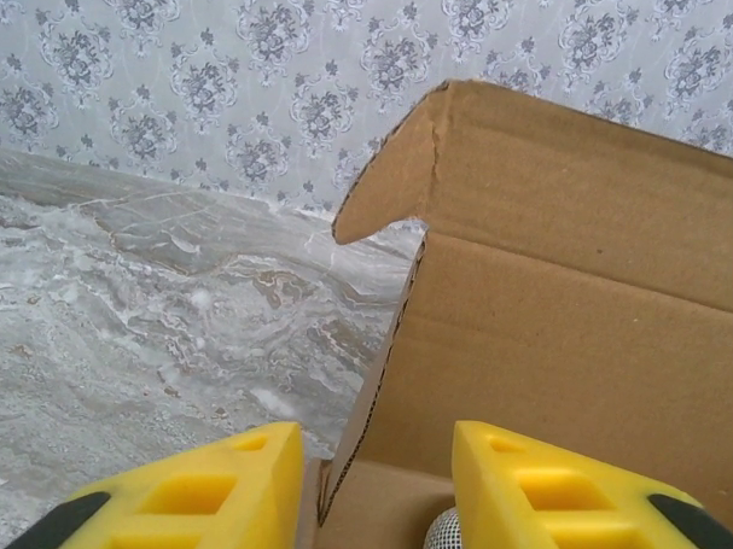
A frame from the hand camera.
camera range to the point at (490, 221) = 5.7 inches
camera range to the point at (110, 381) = 11.7 inches
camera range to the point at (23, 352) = 11.7 inches
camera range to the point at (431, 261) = 6.0 inches
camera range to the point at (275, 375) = 13.1 inches
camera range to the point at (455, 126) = 4.8 inches
